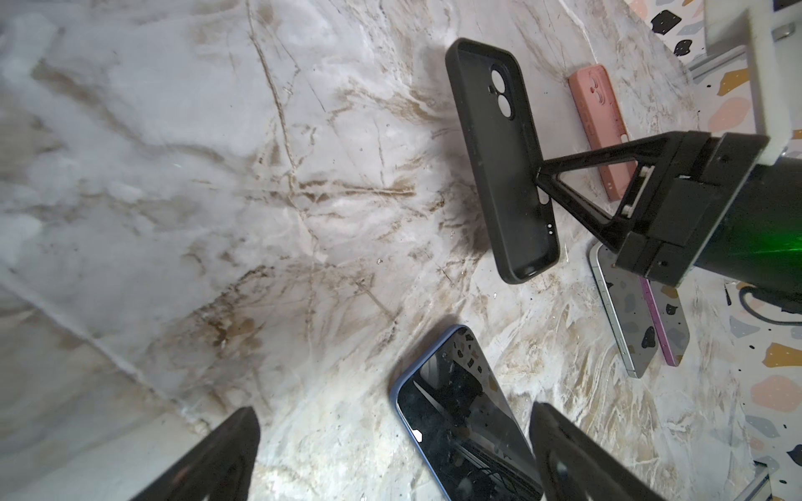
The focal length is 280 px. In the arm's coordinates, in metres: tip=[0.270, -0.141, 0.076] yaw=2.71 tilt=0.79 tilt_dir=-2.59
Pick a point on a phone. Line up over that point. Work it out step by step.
Phone: at (460, 416)
Spot straight below the gripper: (329, 383)
Error right in the picture ≈ 0.084 m
Error up in the picture ≈ -0.027 m
Picture right, in the arm's axes = (cos(yaw), sin(yaw)) = (cos(2.71), sin(2.71)) = (-0.908, 0.418)
Picture up, in the arm's axes = (-sin(yaw), cos(yaw)) = (-0.418, -0.908)
Move = error right · picture right + error up · picture up = 0.084 · (-0.908, 0.418) + (-0.027) · (-0.418, -0.908) = (-0.065, 0.060) m
New position = tip + move = (0.270, -0.141) + (-0.065, 0.060) = (0.205, -0.081) m
Length of the move = √((-0.065)² + 0.060²) = 0.088 m
Already lined up (within 0.02 m)? 0.088 ≥ 0.02, so no
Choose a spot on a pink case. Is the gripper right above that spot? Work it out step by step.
Pink case: at (601, 130)
Spot straight below the gripper: (329, 383)
Error right in the picture ≈ 0.318 m
Error up in the picture ≈ 0.235 m
Picture right, in the arm's axes = (cos(yaw), sin(yaw)) = (cos(2.71), sin(2.71)) = (-0.908, 0.418)
Picture up, in the arm's axes = (-sin(yaw), cos(yaw)) = (-0.418, -0.908)
Move = error right · picture right + error up · picture up = 0.318 · (-0.908, 0.418) + 0.235 · (-0.418, -0.908) = (-0.387, -0.080) m
New position = tip + move = (0.270, -0.141) + (-0.387, -0.080) = (-0.117, -0.221) m
Length of the move = √((-0.387)² + (-0.080)²) = 0.395 m
Lined up (within 0.02 m)? 0.395 ≥ 0.02, so no
